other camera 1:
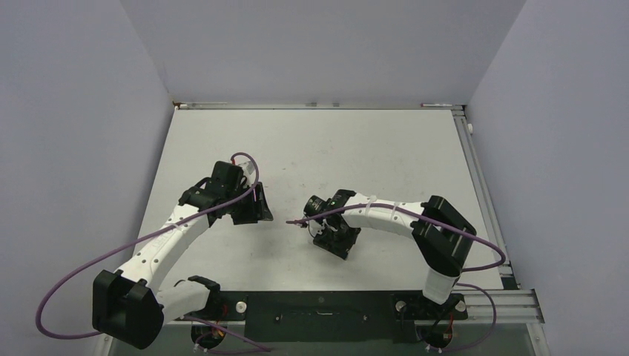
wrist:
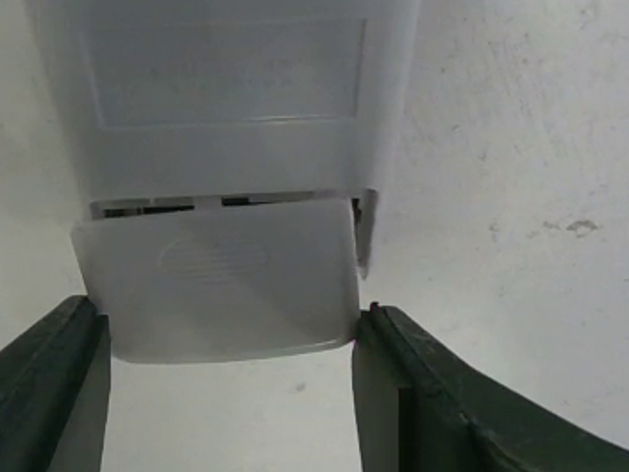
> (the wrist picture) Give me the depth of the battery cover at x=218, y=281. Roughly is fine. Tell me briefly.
14 centimetres or so.
